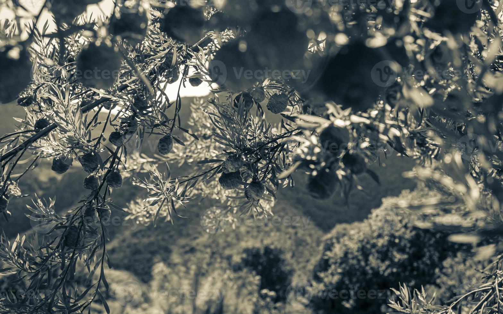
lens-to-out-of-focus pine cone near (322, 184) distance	17 in
